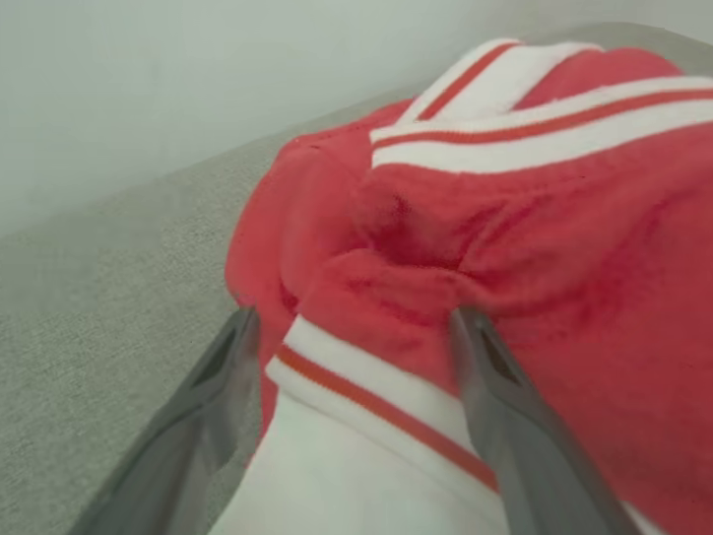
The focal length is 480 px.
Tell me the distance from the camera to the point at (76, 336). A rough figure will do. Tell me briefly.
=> Roughly 18 centimetres.
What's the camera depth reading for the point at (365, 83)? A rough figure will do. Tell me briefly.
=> Its depth is about 53 centimetres.
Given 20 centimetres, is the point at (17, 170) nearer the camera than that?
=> nope
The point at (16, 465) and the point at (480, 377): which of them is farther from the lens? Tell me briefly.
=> Looks like the point at (16, 465).
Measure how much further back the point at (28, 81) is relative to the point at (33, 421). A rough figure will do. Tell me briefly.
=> The point at (28, 81) is 19 centimetres farther back.
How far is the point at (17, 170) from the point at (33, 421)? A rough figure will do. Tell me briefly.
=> Close to 29 centimetres.
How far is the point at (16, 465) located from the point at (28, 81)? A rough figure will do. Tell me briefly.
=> Somewhere around 31 centimetres.
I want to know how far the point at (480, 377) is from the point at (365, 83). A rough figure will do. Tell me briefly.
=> Straight line: 50 centimetres.
